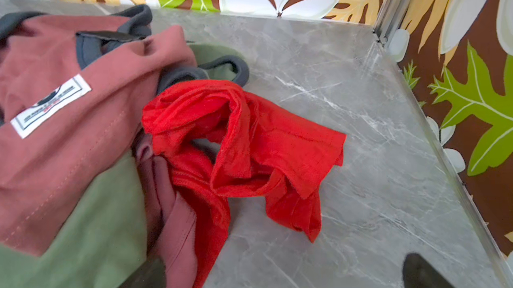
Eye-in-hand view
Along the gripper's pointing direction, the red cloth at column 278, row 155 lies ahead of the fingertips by 0.152 m.
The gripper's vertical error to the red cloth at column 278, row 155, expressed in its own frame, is 0.060 m down.
